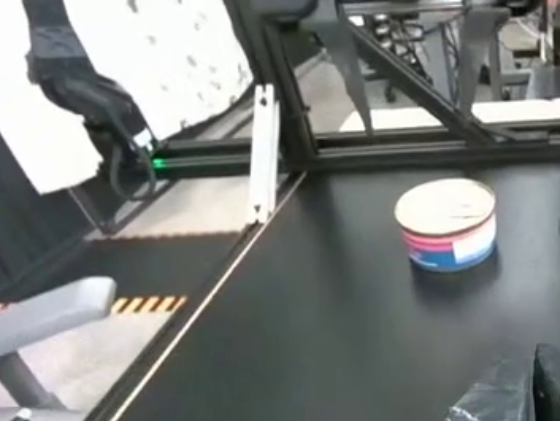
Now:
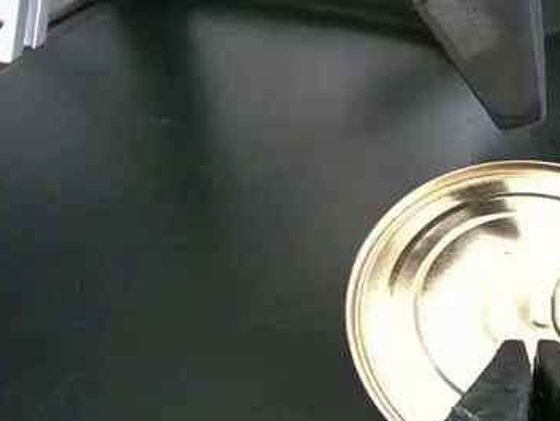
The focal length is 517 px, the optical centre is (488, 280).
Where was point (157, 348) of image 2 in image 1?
[357, 338]
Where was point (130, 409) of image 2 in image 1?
[353, 354]
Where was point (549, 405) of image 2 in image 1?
on the gripper
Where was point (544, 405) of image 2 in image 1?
on the gripper
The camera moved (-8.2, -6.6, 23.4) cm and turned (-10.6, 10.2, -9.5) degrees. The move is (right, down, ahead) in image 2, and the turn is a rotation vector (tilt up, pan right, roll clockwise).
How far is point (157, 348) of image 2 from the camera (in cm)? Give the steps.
In image 1: (357, 338)
Lens distortion: small
Without the rotation = (357, 338) rotated by (10.6, -10.2, 9.5) degrees = (253, 211)
Shift in y = 211 - 348 = -137 px
Pixels from centre = 211 - 280 = -69 px
Depth = (focal length × move down - pixels from centre × move ahead) / shift = (517 × (-6.6) - (-69) × 23.4) / (-137) = (-3412.2 - (-1614.6)) / (-137) = -1797.6 / (-137) = 13.1 cm
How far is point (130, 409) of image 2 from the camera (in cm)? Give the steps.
In image 1: (353, 354)
Lens distortion: small
Without the rotation = (353, 354) rotated by (10.6, -10.2, 9.5) degrees = (247, 227)
Shift in y = 227 - 409 = -182 px
Pixels from centre = 227 - 280 = -53 px
Depth = (focal length × move down - pixels from centre × move ahead) / shift = (517 × (-6.6) - (-53) × 23.4) / (-182) = (-3412.2 - (-1240.2)) / (-182) = -2172 / (-182) = 11.9 cm
